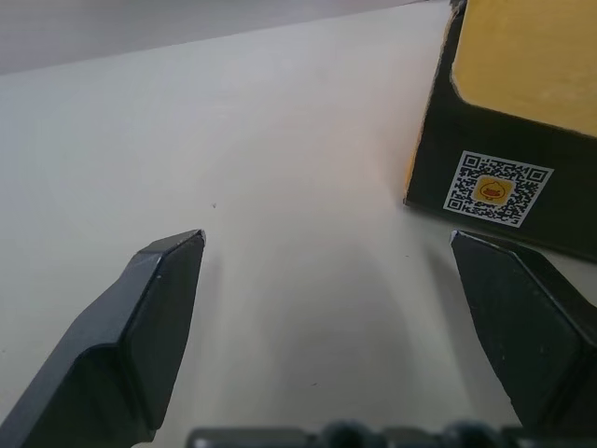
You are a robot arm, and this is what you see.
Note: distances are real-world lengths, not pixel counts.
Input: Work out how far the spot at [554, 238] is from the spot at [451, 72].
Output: about 6 cm
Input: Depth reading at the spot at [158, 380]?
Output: about 7 cm
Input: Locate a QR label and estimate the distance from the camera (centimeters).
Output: [499, 186], 11 cm
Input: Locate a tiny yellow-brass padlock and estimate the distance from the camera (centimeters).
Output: not found
